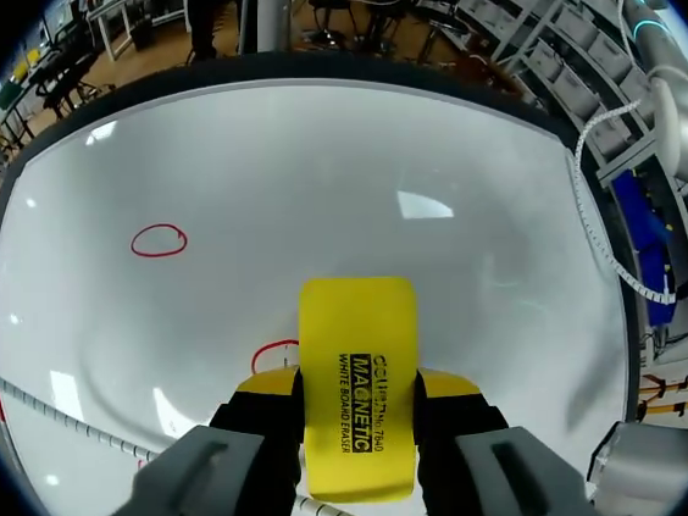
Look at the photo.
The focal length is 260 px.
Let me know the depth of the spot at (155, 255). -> It's 132 mm away.
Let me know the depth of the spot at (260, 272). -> It's 141 mm away.
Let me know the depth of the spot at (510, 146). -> It's 223 mm away.
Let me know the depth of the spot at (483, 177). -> It's 197 mm away.
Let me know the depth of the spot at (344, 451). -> It's 79 mm away.
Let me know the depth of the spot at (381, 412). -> It's 84 mm away.
